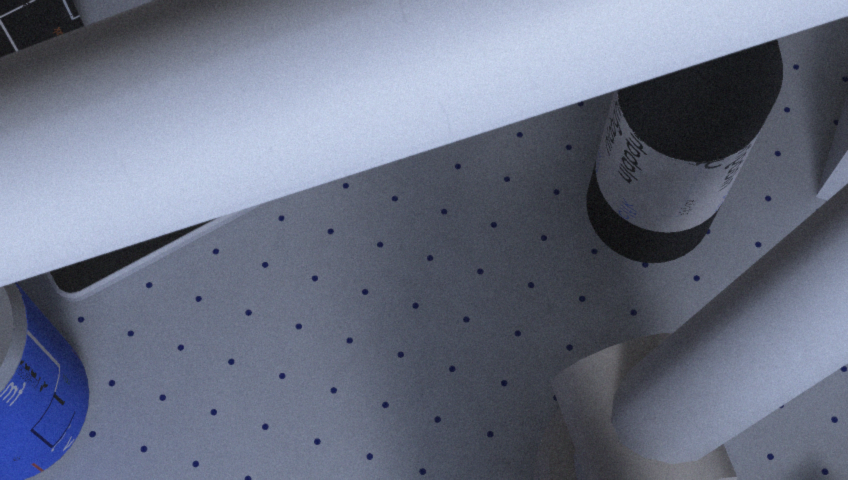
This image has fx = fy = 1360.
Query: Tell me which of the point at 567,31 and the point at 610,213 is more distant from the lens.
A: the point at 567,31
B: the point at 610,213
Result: B
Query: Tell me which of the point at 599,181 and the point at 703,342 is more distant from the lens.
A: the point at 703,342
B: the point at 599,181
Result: B
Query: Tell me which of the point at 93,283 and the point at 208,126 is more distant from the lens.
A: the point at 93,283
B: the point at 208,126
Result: A
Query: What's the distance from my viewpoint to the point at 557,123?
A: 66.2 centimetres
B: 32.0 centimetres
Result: A
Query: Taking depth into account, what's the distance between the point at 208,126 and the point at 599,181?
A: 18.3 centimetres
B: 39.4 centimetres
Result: B
